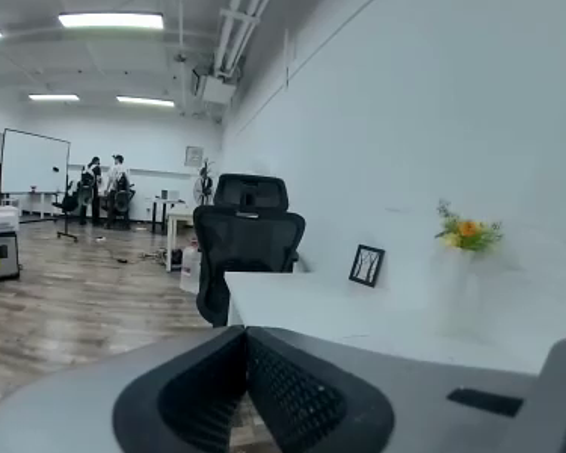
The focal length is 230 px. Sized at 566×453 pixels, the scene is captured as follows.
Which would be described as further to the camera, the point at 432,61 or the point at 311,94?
the point at 311,94

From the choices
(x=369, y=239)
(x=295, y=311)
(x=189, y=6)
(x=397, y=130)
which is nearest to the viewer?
(x=295, y=311)

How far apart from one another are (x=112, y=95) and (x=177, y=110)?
5.073 feet

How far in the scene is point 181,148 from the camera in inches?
171.36

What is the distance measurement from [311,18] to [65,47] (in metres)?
4.120

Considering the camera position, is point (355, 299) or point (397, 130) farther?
point (397, 130)

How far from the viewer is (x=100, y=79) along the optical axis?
3302 mm

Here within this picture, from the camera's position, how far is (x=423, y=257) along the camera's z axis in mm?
751

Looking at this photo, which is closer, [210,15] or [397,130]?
[397,130]

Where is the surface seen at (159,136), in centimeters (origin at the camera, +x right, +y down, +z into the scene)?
(-258.0, -191.8, 416.7)

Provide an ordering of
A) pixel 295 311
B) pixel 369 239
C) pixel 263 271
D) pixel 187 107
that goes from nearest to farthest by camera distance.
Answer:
pixel 295 311
pixel 369 239
pixel 263 271
pixel 187 107

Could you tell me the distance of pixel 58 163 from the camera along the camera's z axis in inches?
101.21

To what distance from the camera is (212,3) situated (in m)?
2.133

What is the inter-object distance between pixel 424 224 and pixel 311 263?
0.773 metres

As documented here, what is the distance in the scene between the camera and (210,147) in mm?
4519

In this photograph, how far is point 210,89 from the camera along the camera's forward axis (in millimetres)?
3417

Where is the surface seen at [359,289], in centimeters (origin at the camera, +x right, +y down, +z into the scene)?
(29.7, 23.9, 86.1)

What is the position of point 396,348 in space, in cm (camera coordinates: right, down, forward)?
(26.8, 27.9, 48.5)

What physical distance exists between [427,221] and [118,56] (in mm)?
4889

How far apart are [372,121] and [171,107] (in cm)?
462.9

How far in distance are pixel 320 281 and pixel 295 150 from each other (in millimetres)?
1158

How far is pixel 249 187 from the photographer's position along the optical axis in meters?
0.934

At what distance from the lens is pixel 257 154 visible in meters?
2.608
